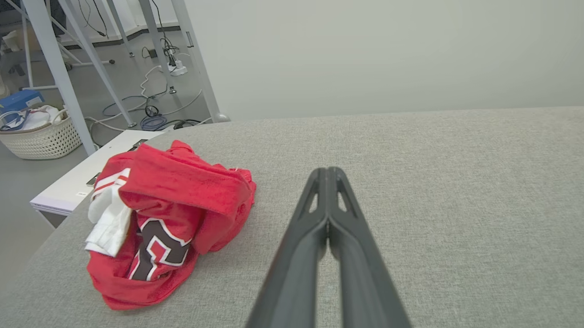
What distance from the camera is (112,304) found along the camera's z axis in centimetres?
22.5

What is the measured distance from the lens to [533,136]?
0.334 metres

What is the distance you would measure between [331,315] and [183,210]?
13.5 cm

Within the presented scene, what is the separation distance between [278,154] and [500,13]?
543 millimetres

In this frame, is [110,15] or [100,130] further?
[110,15]

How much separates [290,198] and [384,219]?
0.101m

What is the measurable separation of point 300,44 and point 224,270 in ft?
1.693

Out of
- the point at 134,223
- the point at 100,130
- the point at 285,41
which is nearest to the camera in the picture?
the point at 134,223

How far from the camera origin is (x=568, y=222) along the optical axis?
0.229 metres

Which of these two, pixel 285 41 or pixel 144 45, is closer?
pixel 285 41

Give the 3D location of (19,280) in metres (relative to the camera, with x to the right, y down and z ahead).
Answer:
(-0.280, 0.120, 0.296)

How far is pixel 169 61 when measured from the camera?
1.925 meters

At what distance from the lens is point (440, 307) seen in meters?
0.201

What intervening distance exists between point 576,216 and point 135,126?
1486mm

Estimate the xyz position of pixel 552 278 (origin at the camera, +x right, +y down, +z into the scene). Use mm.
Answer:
(205, 91, 198)

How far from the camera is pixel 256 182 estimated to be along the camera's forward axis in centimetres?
33.7

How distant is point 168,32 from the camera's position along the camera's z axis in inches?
99.52

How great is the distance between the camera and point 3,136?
1136mm

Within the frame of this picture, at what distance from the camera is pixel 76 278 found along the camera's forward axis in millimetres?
277

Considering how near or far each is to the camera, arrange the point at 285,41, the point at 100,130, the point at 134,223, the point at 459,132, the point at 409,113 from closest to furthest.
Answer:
the point at 134,223
the point at 459,132
the point at 409,113
the point at 285,41
the point at 100,130

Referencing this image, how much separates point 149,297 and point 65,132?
126.5 cm

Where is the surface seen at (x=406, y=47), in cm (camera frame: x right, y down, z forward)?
(25.1, -25.6, 58.4)

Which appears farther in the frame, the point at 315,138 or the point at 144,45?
the point at 144,45
